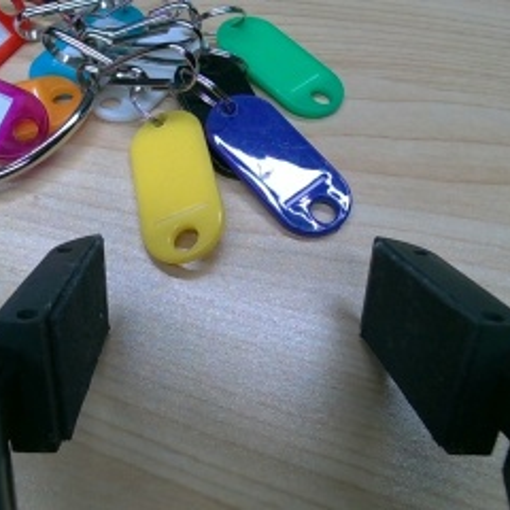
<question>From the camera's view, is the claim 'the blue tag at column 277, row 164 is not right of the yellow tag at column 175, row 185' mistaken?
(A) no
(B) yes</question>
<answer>(B) yes</answer>
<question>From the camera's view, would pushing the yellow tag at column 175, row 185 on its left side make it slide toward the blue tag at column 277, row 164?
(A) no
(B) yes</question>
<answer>(B) yes</answer>
